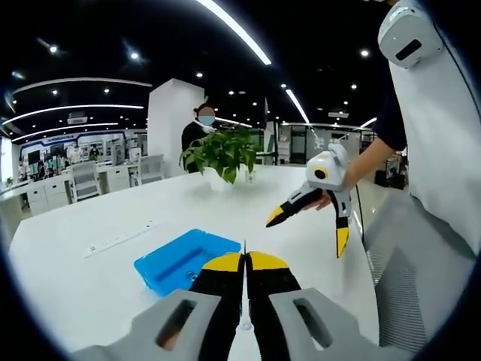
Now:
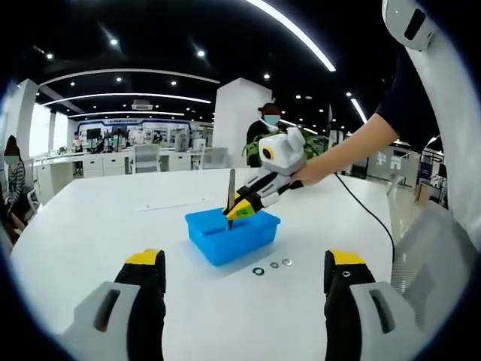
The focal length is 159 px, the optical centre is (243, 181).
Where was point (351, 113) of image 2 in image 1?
[286, 104]
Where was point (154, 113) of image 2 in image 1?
[89, 126]
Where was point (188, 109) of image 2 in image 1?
[121, 117]
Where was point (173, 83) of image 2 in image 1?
[107, 90]
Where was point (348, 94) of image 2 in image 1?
[283, 85]
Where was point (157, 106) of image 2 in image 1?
[91, 117]
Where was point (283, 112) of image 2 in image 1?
[216, 109]
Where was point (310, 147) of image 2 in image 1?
[252, 146]
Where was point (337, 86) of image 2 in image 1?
[273, 78]
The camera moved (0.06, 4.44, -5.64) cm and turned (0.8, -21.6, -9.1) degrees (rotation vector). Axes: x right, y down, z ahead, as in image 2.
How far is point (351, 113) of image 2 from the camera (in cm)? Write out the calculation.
Match in image 1: (286, 104)
Lens distortion: too large to triangulate
Depth by eye ≈ 397.9 cm
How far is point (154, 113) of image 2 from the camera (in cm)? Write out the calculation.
Match in image 1: (89, 126)
Lens distortion: too large to triangulate
Depth by eye ≈ 475.6 cm
